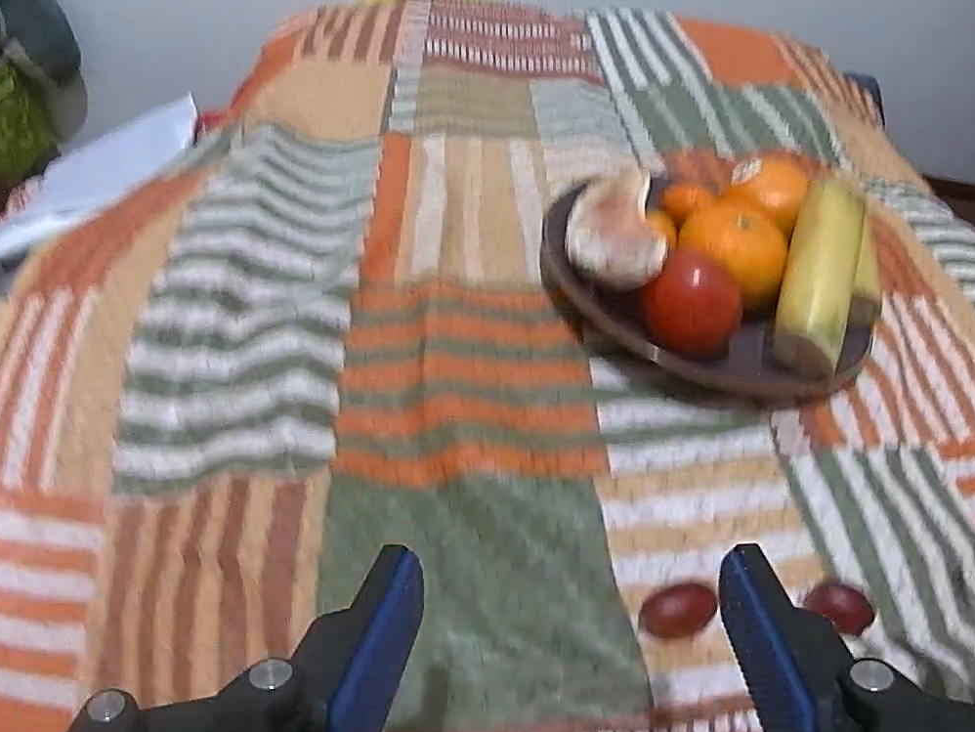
1. If the red tomato seen at 689,304 gets towed away from the middle of the image, which side goes last, right or left?
left
2. Turn the image a quarter turn anticlockwise: which of the dark red oval fruit seen at 835,600 or the red tomato seen at 689,304 is then nearer the left-hand edge?
the red tomato
